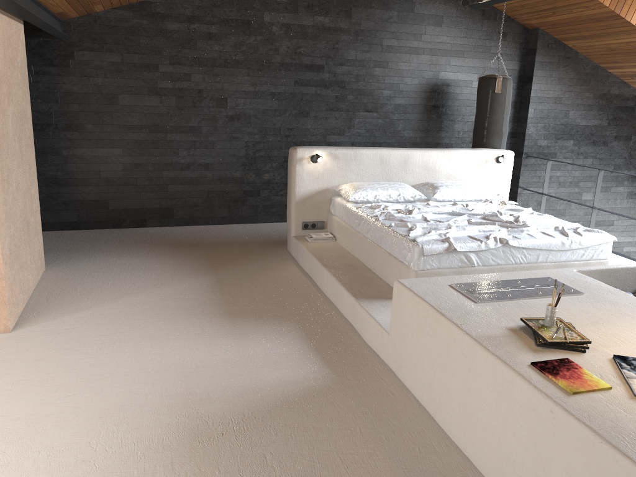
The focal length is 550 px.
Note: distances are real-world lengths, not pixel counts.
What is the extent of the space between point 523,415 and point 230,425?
143cm

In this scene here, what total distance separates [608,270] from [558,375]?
6.18 ft

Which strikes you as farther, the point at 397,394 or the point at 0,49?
the point at 0,49

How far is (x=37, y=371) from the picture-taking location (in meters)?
3.26

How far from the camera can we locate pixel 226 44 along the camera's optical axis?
21.1ft

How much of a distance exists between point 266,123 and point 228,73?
74cm

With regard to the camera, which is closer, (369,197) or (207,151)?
(369,197)

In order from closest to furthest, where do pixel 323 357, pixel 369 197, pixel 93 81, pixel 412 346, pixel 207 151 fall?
pixel 412 346 → pixel 323 357 → pixel 369 197 → pixel 93 81 → pixel 207 151

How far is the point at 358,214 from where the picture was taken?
503cm

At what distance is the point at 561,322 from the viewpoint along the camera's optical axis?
2699 mm

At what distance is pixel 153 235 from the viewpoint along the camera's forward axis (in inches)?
250

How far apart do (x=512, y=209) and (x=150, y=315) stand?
345 centimetres

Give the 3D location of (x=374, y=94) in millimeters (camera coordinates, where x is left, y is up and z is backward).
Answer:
(-731, 1855, -7162)

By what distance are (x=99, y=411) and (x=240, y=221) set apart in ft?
14.1

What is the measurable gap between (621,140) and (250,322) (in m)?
6.96

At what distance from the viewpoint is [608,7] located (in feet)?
20.1

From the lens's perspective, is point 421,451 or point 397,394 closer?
point 421,451

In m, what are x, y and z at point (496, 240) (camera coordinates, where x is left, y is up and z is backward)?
(-1.35, -0.03, -4.16)

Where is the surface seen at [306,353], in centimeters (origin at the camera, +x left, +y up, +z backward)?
(8, -76, -362)

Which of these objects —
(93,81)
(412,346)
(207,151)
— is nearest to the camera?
(412,346)

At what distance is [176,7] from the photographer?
616 cm

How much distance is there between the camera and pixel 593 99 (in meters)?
7.99

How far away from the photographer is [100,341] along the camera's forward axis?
3661 millimetres
